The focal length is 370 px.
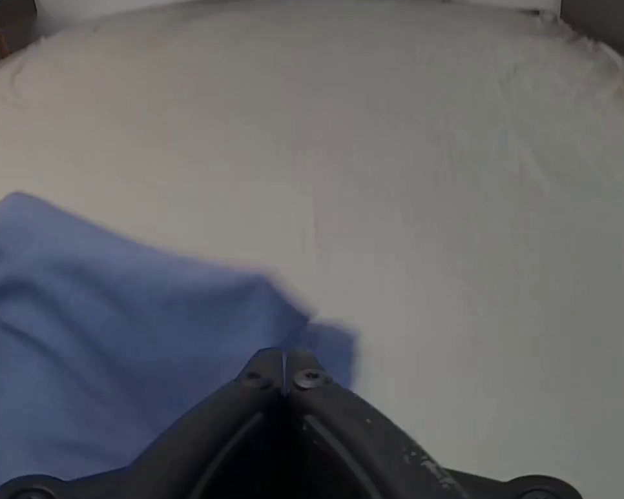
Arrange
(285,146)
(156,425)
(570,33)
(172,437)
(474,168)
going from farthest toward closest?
(570,33), (285,146), (474,168), (156,425), (172,437)

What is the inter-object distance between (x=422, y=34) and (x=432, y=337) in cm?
66.6

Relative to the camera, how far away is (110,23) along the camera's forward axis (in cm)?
98.2

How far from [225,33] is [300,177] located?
0.586 m

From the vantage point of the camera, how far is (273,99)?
418 millimetres

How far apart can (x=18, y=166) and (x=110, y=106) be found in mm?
160

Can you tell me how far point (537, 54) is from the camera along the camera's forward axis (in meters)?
0.573

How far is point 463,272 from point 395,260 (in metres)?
0.047

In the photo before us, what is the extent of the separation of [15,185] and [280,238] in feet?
1.024

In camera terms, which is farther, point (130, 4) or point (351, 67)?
point (130, 4)

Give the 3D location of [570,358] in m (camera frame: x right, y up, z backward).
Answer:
(0.154, -0.071, -0.182)

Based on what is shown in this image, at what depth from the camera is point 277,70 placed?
491 mm

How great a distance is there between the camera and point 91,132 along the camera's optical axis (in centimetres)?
38.4

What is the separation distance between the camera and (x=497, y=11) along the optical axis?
906mm

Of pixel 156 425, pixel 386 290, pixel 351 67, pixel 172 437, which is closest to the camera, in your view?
pixel 172 437

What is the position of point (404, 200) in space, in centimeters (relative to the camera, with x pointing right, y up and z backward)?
(7.3, 3.7, -28.2)

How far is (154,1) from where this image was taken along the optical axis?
3.661 ft

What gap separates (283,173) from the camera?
1.016 feet

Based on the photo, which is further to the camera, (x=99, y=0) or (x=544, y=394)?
(x=99, y=0)

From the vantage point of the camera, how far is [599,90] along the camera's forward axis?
46.1 cm

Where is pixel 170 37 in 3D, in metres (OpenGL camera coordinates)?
(-0.329, 0.487, -0.709)

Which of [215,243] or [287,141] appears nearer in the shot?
[215,243]

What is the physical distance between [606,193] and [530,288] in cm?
16.8
